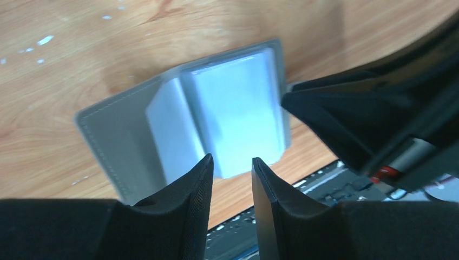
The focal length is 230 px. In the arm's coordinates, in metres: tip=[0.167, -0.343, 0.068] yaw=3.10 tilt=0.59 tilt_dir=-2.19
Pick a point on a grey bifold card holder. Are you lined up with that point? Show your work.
Grey bifold card holder: pixel (203, 110)
Spot straight below the gripper: (215, 137)
Offset right in the image ≈ -0.009 m
Offset up in the image ≈ 0.023 m
Image right, in the arm's axes = (cos(yaw), sin(yaw)) = (cos(3.10), sin(3.10)) = (-0.999, 0.042)
Image up, in the arm's axes = (-sin(yaw), cos(yaw)) = (-0.042, -0.999)
Move = offset right × image right + offset up × image up = -0.009 × (-0.999, 0.042) + 0.023 × (-0.042, -0.999) = (0.008, -0.023) m
Target = tip + move = (0.167, -0.343) + (0.008, -0.023) = (0.175, -0.366) m
Length of the move = √(0.008² + (-0.023)²) = 0.024 m
Lined up (within 0.02 m)? 0.024 ≥ 0.02, so no
